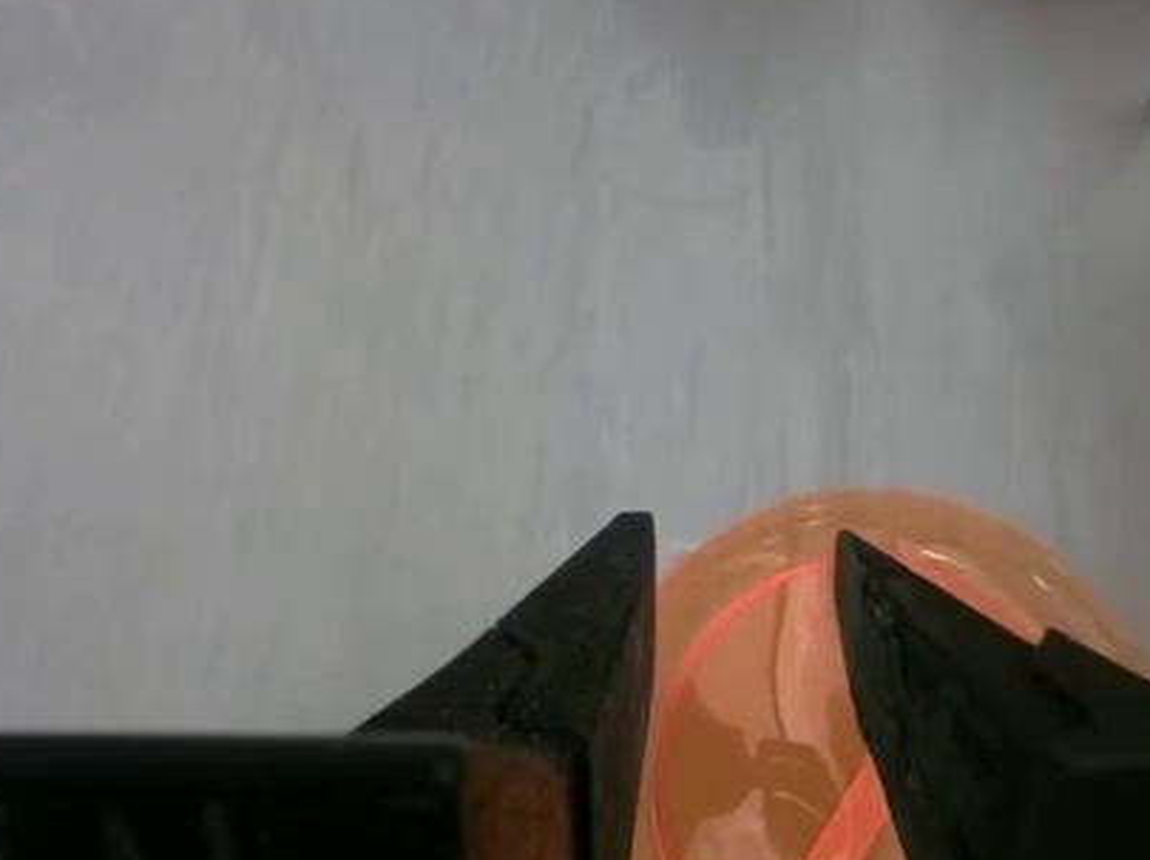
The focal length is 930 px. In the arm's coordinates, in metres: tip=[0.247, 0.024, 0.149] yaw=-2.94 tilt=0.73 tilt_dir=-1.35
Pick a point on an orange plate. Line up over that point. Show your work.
Orange plate: pixel (787, 696)
Spot straight below the gripper: (692, 660)
Error right in the picture ≈ 0.026 m
Error up in the picture ≈ -0.009 m
Picture right, in the arm's axes = (cos(yaw), sin(yaw)) = (cos(-2.94), sin(-2.94)) = (-0.980, -0.200)
Picture up, in the arm's axes = (-sin(yaw), cos(yaw)) = (0.200, -0.980)
Move = error right * picture right + error up * picture up = 0.026 * (-0.980, -0.200) + (-0.009) * (0.200, -0.980) = (-0.027, 0.004) m
New position = tip + move = (0.247, 0.024) + (-0.027, 0.004) = (0.220, 0.028) m
Distance to move = sqrt((-0.027)^2 + 0.004^2) = 0.027 m
Lined up before the move (within 0.02 m)? 0.027 >= 0.02, so no
